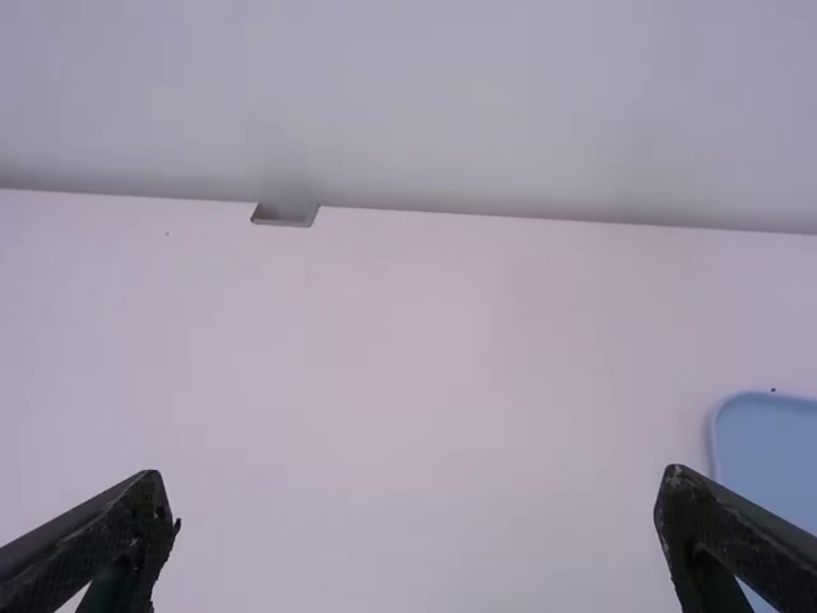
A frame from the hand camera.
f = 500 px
[request] sideways offset the blue tray seen at (764, 433) vs gripper
Measure in cm. Use signs: + is right.
[reply] 22.9
[request] In the direction the gripper is pointing, how far off is the blue tray seen at (764, 433)? Measure in cm.
[reply] 18.7
